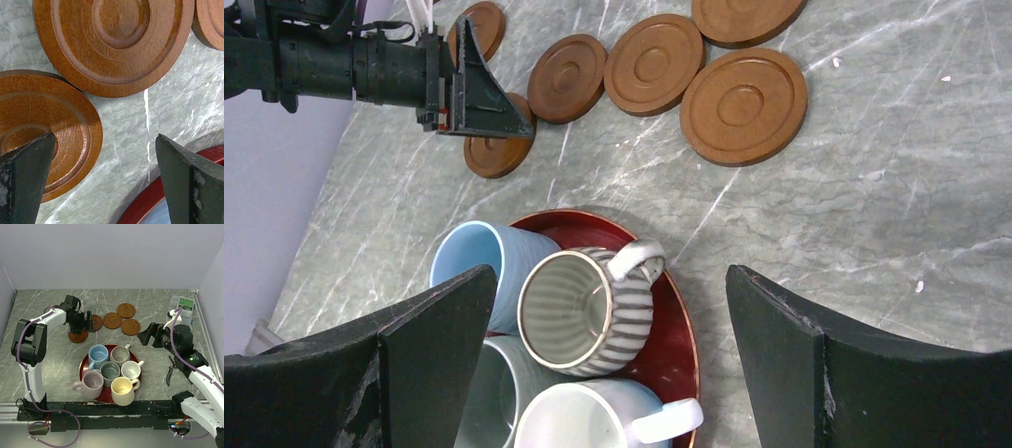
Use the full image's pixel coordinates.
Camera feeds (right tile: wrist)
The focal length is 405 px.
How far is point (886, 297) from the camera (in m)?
0.275
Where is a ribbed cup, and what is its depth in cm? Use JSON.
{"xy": [581, 312], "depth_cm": 35.7}
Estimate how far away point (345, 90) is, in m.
0.342
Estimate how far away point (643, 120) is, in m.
0.408
